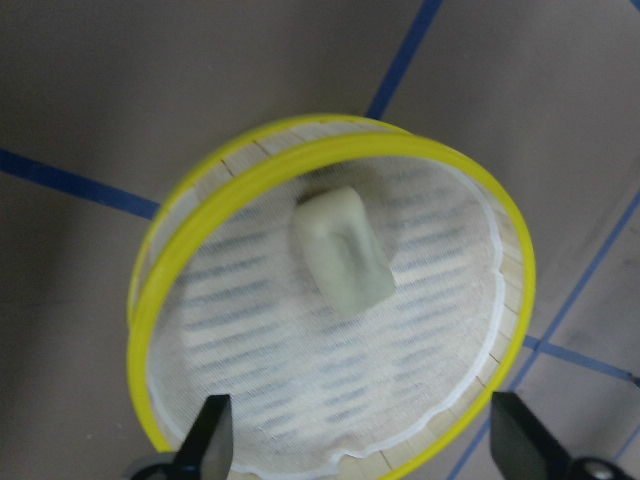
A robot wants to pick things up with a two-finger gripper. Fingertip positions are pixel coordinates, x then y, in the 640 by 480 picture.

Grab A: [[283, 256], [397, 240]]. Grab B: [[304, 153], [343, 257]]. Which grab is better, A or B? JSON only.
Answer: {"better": "A", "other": "finger_hits_object"}

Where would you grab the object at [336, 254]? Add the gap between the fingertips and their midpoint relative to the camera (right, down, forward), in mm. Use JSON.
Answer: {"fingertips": [[288, 275], [389, 224]], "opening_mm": 61, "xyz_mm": [8, 6, 251]}

